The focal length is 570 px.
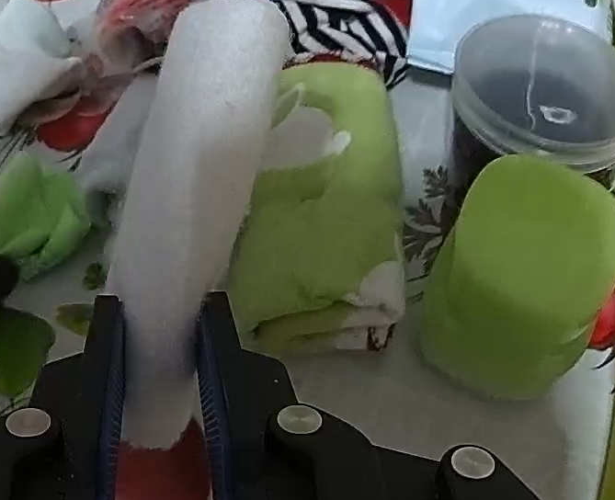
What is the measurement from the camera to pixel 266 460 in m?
0.080

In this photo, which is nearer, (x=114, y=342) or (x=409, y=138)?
(x=114, y=342)

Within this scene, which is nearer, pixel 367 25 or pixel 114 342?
pixel 114 342

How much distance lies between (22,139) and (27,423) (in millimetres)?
230

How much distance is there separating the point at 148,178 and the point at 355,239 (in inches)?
3.18

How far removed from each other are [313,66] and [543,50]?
0.090m

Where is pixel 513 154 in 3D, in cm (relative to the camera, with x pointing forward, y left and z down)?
(16.5, -6.4, -2.6)

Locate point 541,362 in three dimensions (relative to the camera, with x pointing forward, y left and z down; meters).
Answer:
(0.145, -0.066, 0.032)

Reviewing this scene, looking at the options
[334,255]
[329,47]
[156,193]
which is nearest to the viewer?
[156,193]

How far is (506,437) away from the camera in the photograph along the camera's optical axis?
170 mm

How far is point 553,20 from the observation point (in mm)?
188

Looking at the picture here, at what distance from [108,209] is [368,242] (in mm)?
108

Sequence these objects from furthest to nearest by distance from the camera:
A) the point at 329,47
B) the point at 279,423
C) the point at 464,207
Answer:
the point at 329,47
the point at 464,207
the point at 279,423

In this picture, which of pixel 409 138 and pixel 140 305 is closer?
pixel 140 305

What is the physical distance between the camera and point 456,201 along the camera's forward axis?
0.708 feet

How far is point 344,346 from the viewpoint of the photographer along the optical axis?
18.2 centimetres

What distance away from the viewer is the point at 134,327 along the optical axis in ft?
0.373

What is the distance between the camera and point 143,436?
0.122 meters

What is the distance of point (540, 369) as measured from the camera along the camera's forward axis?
14.7cm

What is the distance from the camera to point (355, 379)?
185mm

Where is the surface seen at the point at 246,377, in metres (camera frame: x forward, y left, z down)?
(0.095, 0.010, 0.022)

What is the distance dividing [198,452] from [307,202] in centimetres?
8.9

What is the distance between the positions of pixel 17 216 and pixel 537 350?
0.191 metres
